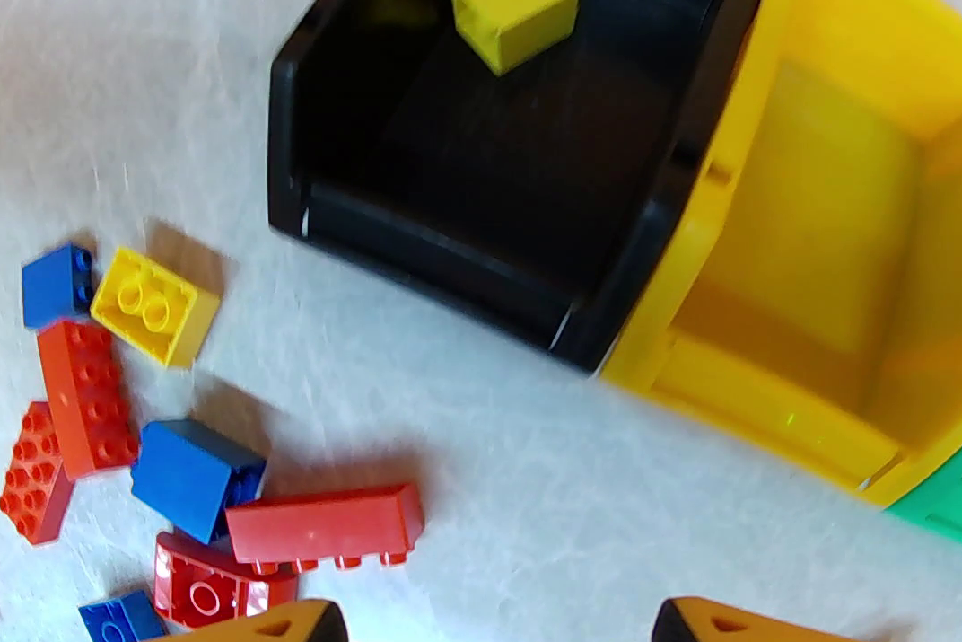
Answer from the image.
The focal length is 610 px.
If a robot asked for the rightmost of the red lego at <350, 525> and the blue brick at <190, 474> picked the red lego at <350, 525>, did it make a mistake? no
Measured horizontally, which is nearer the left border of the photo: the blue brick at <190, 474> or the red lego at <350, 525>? the blue brick
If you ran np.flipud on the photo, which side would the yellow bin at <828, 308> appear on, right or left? right
